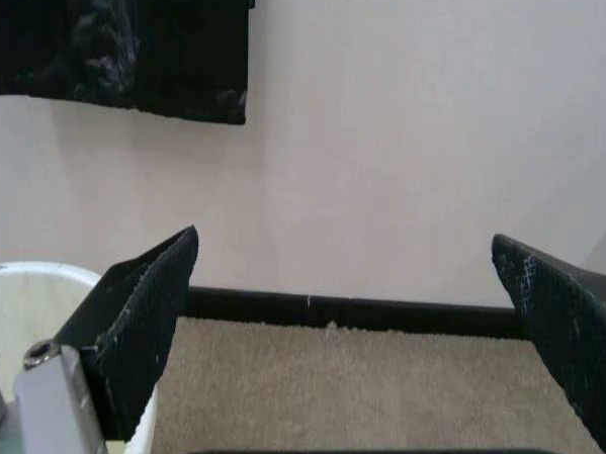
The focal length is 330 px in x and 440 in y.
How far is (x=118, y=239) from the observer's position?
22.40 inches

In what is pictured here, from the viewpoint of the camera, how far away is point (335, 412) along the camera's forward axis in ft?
1.648

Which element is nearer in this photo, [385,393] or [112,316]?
[112,316]

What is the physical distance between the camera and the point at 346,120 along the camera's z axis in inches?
19.22

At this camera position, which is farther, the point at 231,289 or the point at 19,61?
the point at 231,289

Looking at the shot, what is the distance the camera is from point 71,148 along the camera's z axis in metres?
0.513

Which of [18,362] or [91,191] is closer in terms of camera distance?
[18,362]

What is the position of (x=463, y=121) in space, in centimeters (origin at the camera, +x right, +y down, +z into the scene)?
(24.0, -11.7, 48.5)

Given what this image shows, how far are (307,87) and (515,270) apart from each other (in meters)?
0.406

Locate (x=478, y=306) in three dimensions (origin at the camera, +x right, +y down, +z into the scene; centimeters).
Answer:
(32.2, 11.1, 59.6)

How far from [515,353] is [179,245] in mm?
681

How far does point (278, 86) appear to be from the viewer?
18.61 inches

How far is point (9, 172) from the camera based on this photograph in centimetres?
52.8

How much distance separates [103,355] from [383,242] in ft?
1.719

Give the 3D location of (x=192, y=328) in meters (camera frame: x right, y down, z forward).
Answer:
(-0.203, 0.140, 0.604)

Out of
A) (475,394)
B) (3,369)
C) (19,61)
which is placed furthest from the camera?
(475,394)

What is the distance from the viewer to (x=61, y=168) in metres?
0.525

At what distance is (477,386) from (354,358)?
0.686ft

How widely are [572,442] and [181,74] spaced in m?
0.691

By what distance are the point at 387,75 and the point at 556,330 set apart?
1.384 ft

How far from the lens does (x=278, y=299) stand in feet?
1.972

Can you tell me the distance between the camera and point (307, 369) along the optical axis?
0.554 meters

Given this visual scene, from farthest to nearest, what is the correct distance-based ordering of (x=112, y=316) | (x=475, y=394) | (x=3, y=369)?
(x=475, y=394), (x=3, y=369), (x=112, y=316)
